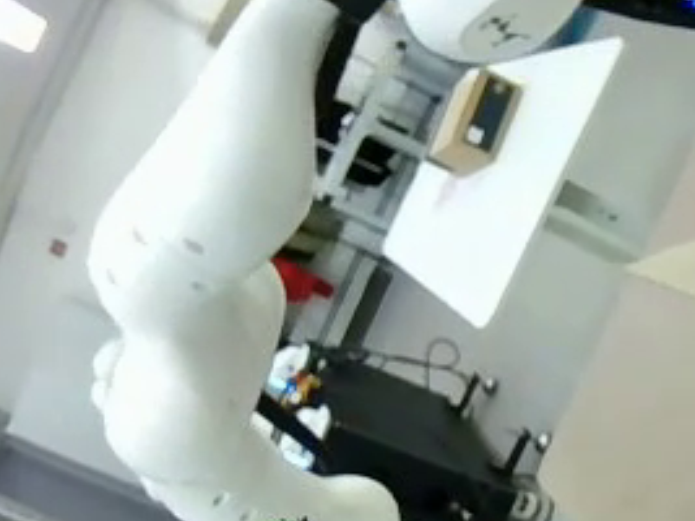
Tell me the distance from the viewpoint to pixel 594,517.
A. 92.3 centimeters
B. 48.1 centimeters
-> A
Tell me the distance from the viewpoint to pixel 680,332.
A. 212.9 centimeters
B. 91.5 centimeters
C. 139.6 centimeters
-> B
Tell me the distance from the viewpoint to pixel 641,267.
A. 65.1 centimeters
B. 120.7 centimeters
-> A
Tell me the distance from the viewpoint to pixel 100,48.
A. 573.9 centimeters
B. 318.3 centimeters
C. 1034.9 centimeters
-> A
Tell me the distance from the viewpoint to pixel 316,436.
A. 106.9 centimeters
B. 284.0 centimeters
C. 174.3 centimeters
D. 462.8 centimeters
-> B
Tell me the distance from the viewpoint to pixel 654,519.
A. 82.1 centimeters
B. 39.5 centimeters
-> A
